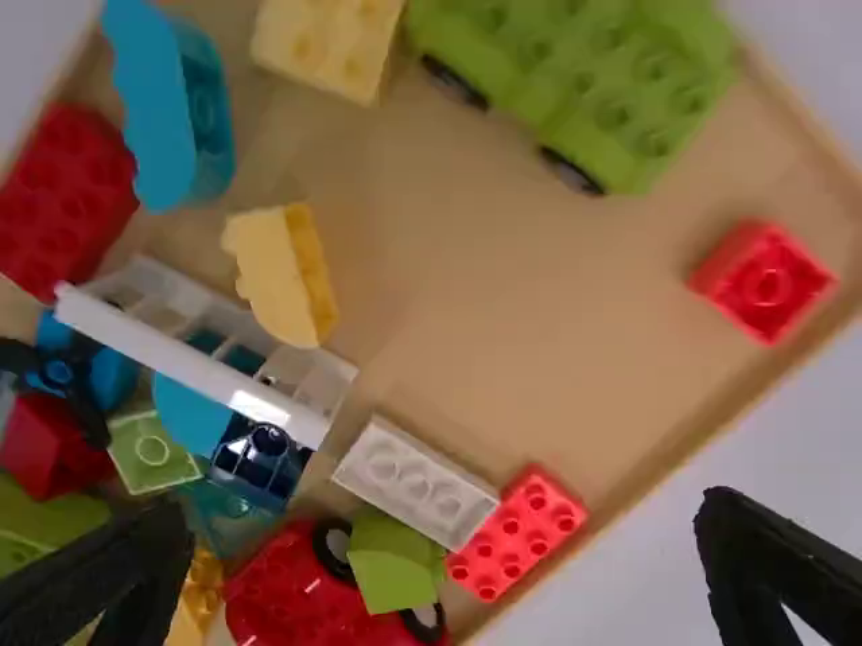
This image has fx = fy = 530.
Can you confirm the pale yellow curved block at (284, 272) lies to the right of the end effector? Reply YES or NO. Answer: NO
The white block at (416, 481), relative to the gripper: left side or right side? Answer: left
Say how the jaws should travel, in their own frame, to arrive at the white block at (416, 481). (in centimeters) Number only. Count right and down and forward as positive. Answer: [-1.1, 7.5, 9.2]
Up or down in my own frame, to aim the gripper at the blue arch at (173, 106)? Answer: up
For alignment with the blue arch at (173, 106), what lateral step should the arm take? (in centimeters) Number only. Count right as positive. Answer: -8.1
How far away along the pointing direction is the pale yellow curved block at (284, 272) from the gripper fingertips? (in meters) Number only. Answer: 0.093
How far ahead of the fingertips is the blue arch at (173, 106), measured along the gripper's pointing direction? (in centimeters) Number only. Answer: 9.9
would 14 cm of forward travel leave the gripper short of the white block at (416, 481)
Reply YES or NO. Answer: NO
